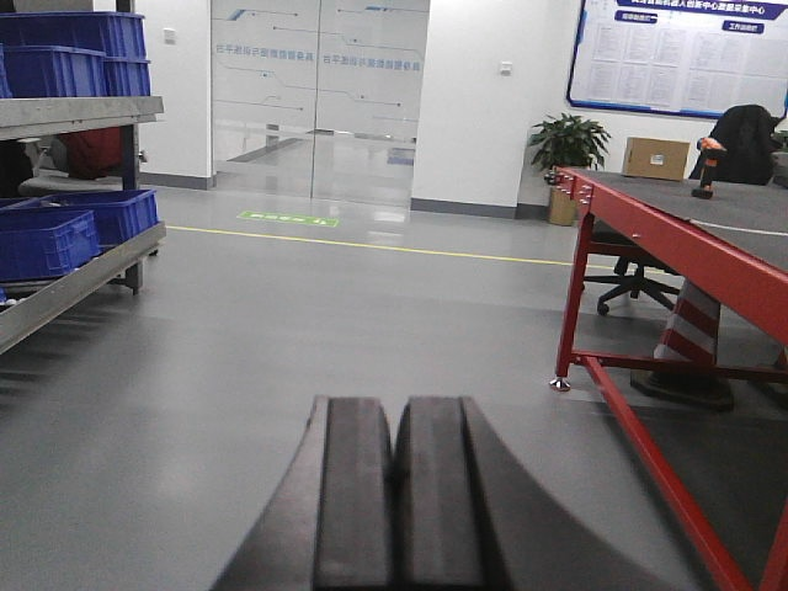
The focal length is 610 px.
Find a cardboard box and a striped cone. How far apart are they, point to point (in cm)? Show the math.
Cardboard box: pixel (653, 159), depth ≈ 239.6 cm
Striped cone: pixel (687, 339), depth ≈ 227.0 cm
Offset in the image plane ≈ 69.6 cm
Depth offset = 239.6 - 227.0 = 12.6 cm
Straight-line distance = √(offset in the image plane² + depth offset²) = √(69.6² + 12.6²) = 70.7 cm
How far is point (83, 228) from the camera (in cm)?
212.1
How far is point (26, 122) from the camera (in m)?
1.638
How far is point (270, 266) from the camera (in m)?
3.438
